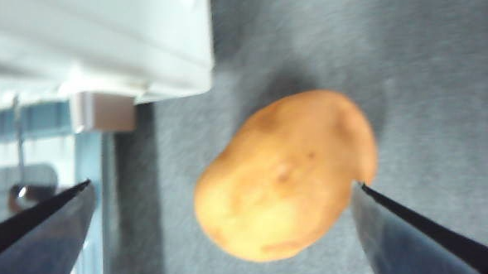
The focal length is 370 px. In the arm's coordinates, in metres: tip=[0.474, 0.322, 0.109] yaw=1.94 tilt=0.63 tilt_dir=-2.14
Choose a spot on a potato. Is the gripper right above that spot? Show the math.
Potato: at (285, 173)
Spot straight below the gripper: (255, 185)
Error right in the picture ≈ 0.013 m
Error up in the picture ≈ 0.006 m
Picture right, in the arm's axes = (cos(yaw), sin(yaw)) = (cos(1.94), sin(1.94)) = (-0.361, 0.933)
Picture up, in the arm's axes = (-sin(yaw), cos(yaw)) = (-0.933, -0.361)
Move = error right × picture right + error up × picture up = 0.013 × (-0.361, 0.933) + 0.006 × (-0.933, -0.361) = (-0.010, 0.010) m
Goal = tip + move = (0.474, 0.322) + (-0.010, 0.010) = (0.464, 0.332) m
Length of the move = √((-0.010)² + 0.010²) = 0.014 m
Lined up (within 0.02 m)? 0.014 < 0.02, so yes
